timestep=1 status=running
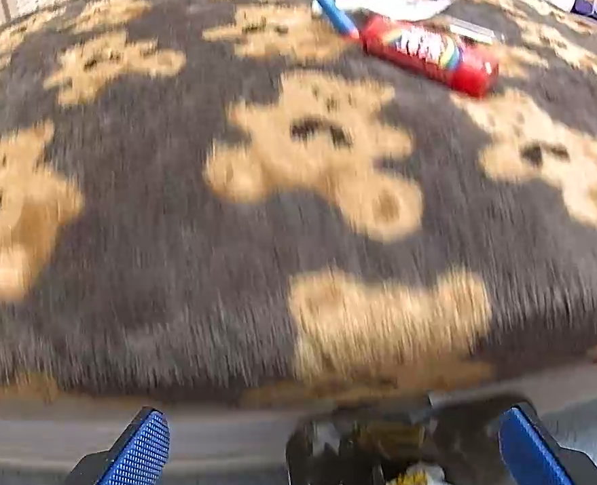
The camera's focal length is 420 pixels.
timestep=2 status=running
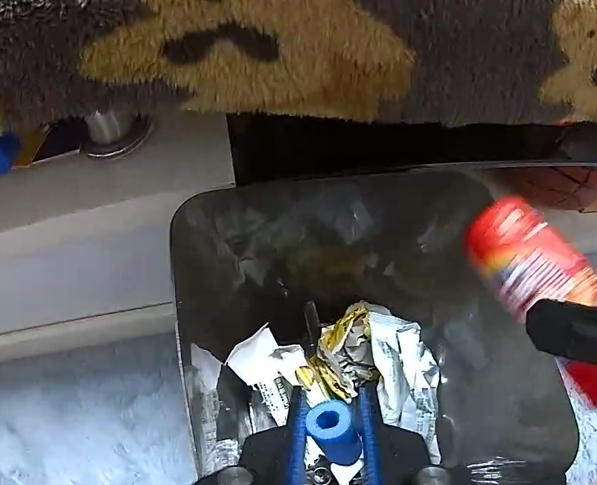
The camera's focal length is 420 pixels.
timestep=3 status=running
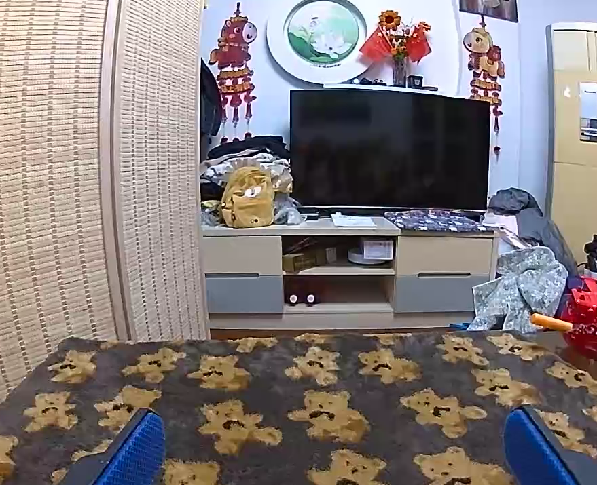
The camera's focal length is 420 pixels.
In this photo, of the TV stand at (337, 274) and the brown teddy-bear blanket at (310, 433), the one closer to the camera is the brown teddy-bear blanket.
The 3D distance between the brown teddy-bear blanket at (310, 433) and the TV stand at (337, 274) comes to 1388 mm.
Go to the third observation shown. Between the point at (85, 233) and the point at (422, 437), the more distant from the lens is the point at (85, 233).
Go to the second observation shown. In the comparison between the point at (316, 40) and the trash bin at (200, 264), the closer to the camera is the point at (316, 40).
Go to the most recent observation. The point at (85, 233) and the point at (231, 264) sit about 1018 mm from each other.
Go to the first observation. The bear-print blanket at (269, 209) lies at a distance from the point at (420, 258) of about 64 mm.
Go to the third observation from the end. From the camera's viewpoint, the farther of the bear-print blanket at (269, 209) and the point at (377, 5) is the point at (377, 5).
